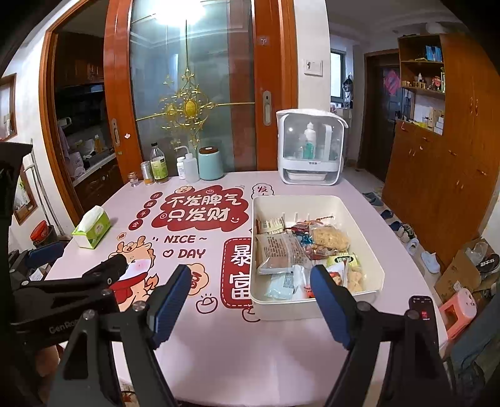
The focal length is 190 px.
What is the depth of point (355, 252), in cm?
38.6
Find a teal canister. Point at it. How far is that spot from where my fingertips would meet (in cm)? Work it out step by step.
Where the fingertips would meet: at (252, 268), depth ≈ 12.9 cm
Teal canister: at (209, 156), depth ≈ 76.6 cm
Forward = object depth - fingertip depth = 76.6 - 12.9 = 63.7 cm
Right of the fingertips ≈ -17.5 cm
Down from the fingertips ≈ -28.7 cm
Straight-line distance = √(forward² + right² + down²) = √(63.7² + (-17.5)² + (-28.7)²) = 72.0 cm
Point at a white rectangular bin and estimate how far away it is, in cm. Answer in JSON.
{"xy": [296, 208], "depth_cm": 52.8}
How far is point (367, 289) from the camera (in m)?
0.32
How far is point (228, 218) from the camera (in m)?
0.59
